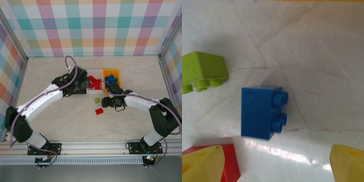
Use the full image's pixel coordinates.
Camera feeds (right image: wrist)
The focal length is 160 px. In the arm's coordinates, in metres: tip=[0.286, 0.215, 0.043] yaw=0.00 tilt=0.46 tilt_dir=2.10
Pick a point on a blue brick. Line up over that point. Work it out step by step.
Blue brick: at (260, 112)
Where the gripper would land: (286, 136)
Gap right in the image ≈ -0.010 m
Gap up in the image ≈ 0.025 m
Image right, in the arm's axes = (cos(yaw), sin(yaw)) = (cos(0.00), sin(0.00)) = (1.000, 0.000)
Image up, in the arm's axes = (-sin(yaw), cos(yaw)) = (0.000, 1.000)
Move = gap right · image right + gap up · image up = -0.010 · (1.000, 0.000) + 0.025 · (0.000, 1.000) = (-0.010, 0.025) m
Goal = tip + move = (0.286, 0.215) + (-0.010, 0.025) = (0.276, 0.240) m
Length of the move = √((-0.010)² + 0.025²) = 0.027 m
Lined up before moving (within 0.02 m)? 0.027 ≥ 0.02, so no
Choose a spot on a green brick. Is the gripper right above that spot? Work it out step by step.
Green brick: at (195, 71)
Where the gripper would land: (286, 136)
Gap right in the image ≈ -0.055 m
Gap up in the image ≈ 0.051 m
Image right, in the arm's axes = (cos(yaw), sin(yaw)) = (cos(0.00), sin(0.00)) = (1.000, 0.000)
Image up, in the arm's axes = (-sin(yaw), cos(yaw)) = (0.000, 1.000)
Move = gap right · image right + gap up · image up = -0.055 · (1.000, 0.000) + 0.051 · (0.000, 1.000) = (-0.055, 0.051) m
Goal = tip + move = (0.286, 0.215) + (-0.055, 0.051) = (0.231, 0.266) m
Length of the move = √((-0.055)² + 0.051²) = 0.075 m
Lined up (within 0.02 m)? 0.075 ≥ 0.02, so no
